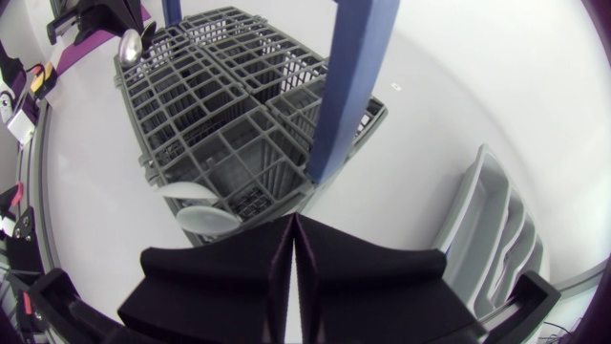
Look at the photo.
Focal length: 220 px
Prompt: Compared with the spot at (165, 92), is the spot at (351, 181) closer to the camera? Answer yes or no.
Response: no

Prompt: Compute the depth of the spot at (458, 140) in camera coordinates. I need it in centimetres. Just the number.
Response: 32.5

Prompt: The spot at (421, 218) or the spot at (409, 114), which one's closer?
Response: spot at (421, 218)

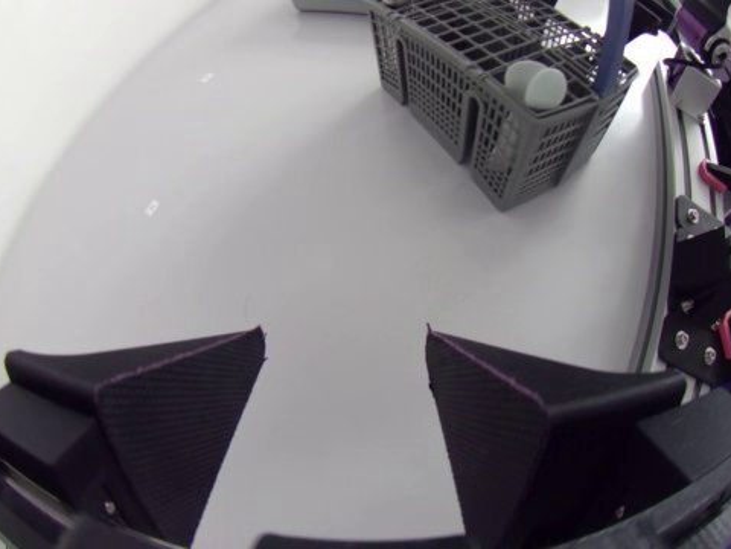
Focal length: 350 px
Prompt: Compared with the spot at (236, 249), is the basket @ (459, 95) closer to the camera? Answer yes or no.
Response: yes

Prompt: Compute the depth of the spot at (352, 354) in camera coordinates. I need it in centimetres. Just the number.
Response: 26.1

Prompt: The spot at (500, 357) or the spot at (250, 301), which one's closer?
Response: spot at (500, 357)

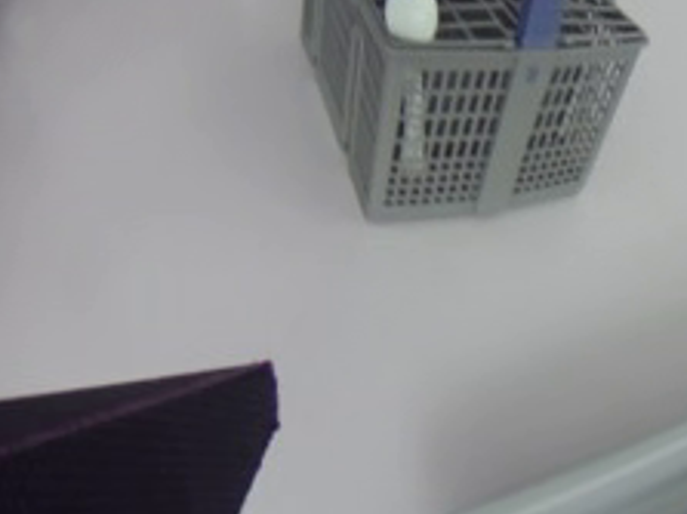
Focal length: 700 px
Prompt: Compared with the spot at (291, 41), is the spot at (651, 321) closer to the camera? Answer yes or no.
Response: yes

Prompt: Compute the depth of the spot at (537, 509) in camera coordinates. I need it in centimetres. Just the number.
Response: 25.1

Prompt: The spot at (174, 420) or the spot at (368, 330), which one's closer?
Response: spot at (174, 420)

